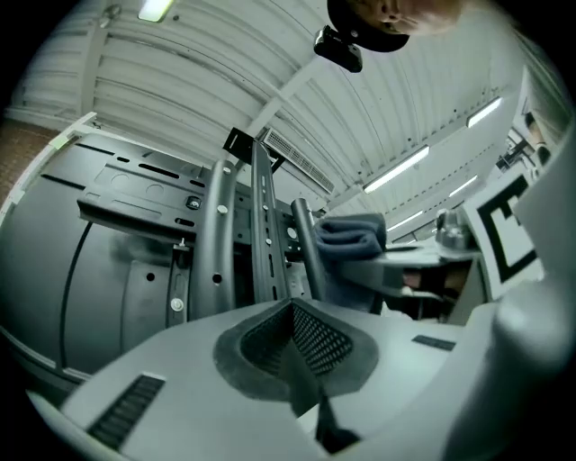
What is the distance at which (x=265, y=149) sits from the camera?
48.2cm

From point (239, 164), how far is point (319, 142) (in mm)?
1011

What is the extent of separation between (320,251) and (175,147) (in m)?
2.008

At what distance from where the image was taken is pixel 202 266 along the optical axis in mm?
128

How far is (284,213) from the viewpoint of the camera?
35.8 centimetres

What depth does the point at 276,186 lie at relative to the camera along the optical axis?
1.670m

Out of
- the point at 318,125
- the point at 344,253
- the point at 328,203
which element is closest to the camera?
the point at 344,253

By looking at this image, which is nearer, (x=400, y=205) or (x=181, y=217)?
(x=181, y=217)

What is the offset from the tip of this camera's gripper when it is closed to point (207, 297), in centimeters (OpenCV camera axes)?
(-8.6, 1.1, 0.4)

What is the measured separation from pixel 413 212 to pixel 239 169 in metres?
4.339

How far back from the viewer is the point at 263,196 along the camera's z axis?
1.069 ft

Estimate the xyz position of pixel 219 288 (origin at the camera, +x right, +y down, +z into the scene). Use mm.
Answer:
(-69, 57, 123)

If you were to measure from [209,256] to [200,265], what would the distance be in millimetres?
14

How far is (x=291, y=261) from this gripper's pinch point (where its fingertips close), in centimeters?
20.2

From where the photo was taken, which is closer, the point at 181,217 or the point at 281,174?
the point at 181,217

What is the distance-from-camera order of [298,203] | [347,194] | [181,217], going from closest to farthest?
1. [181,217]
2. [298,203]
3. [347,194]

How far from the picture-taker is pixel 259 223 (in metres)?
0.274

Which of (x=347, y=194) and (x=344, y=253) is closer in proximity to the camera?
(x=344, y=253)

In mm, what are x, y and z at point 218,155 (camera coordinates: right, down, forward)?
(-860, -952, 1453)

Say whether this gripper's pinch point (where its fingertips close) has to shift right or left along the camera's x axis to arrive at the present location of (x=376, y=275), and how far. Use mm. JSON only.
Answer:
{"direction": "right", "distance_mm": 66}

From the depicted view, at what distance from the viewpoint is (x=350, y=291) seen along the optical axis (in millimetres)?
126

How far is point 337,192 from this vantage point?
92.48 inches

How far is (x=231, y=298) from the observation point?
0.130 m

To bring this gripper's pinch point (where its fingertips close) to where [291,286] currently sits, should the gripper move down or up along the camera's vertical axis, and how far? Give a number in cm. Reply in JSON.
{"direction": "down", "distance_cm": 7.8}

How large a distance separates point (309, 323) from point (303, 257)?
0.218 metres

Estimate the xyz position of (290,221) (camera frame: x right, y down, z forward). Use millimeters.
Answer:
(7, -29, 359)

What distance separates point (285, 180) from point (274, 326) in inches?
66.13
